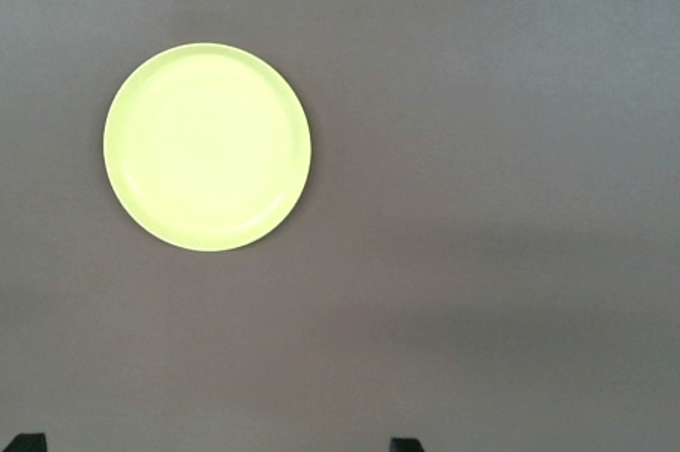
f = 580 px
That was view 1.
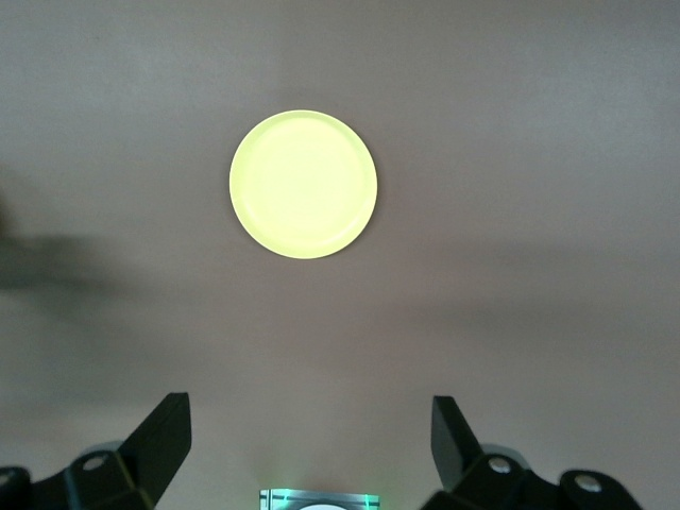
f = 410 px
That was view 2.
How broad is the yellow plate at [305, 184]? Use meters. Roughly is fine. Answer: About 0.19 m.
